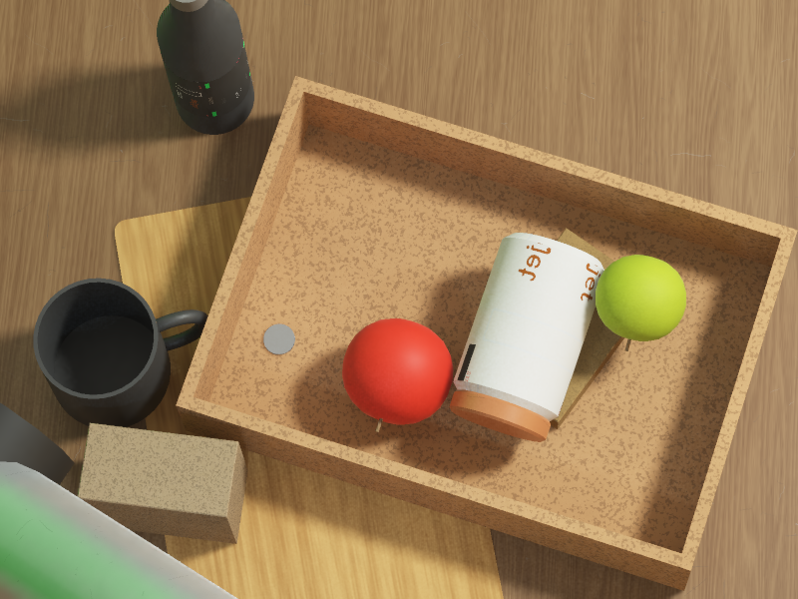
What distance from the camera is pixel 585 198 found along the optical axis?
7.488 ft

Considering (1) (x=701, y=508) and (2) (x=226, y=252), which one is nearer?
(1) (x=701, y=508)

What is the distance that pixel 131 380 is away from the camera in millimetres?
2279

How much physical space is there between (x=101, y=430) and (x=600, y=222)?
1.338 feet

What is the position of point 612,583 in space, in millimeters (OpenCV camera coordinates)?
(154, 204, 2234)

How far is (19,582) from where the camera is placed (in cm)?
179.1

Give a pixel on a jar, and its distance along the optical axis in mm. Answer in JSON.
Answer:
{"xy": [527, 336], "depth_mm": 2186}

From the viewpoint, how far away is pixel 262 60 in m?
2.352

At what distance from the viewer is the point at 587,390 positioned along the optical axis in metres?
2.269

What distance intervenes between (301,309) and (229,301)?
0.079 metres

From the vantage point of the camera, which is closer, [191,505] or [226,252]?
[191,505]

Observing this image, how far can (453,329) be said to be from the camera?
89.94 inches

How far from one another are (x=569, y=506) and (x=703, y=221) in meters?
0.228

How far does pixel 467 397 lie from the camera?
219.4cm

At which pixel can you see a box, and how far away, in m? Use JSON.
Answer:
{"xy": [165, 482], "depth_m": 2.166}

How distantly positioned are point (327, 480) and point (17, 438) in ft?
1.419

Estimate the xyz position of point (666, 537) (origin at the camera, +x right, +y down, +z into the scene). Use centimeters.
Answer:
(19.3, 17.1, 223.7)

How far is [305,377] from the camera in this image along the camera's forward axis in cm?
227.7
